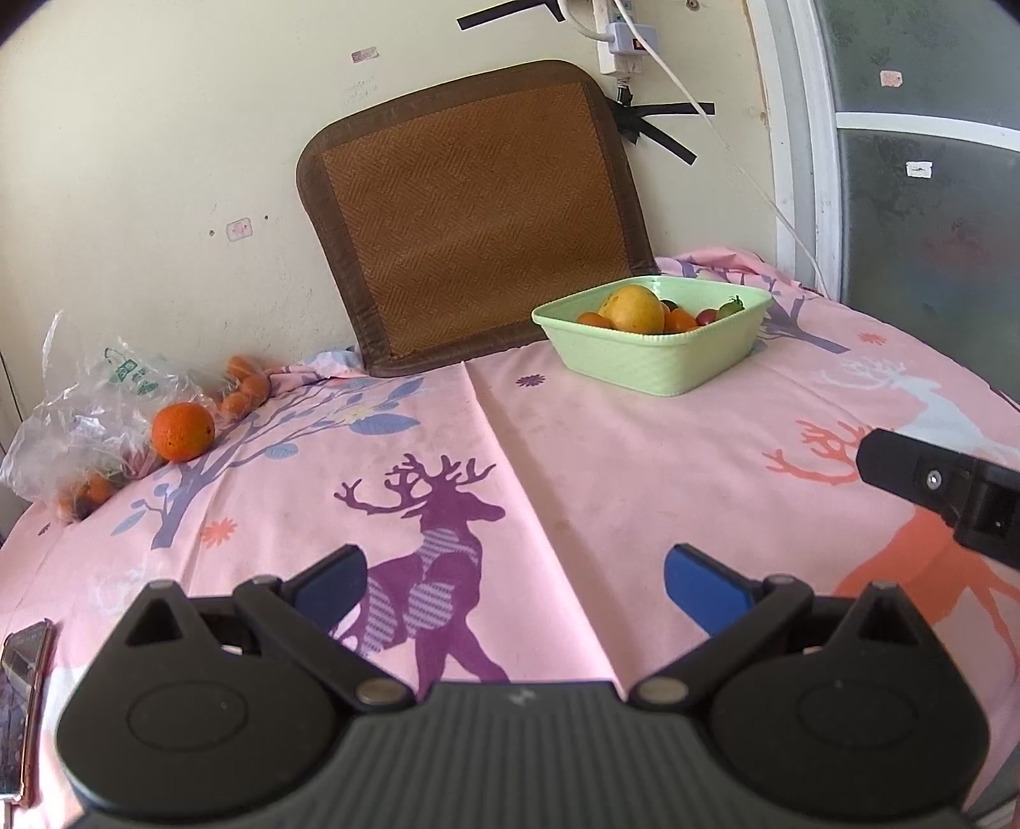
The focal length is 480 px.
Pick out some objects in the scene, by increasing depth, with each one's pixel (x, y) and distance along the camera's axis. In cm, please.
1. light green plastic basket: [674, 365]; 32.0 cm
2. yellow round fruit: [633, 308]; 37.2 cm
3. orange fruit: [182, 432]; 39.3 cm
4. orange fruit: [678, 320]; 40.2 cm
5. brown woven board: [442, 216]; 51.3 cm
6. orange fruit: [240, 367]; 52.0 cm
7. orange fruit: [257, 387]; 52.6 cm

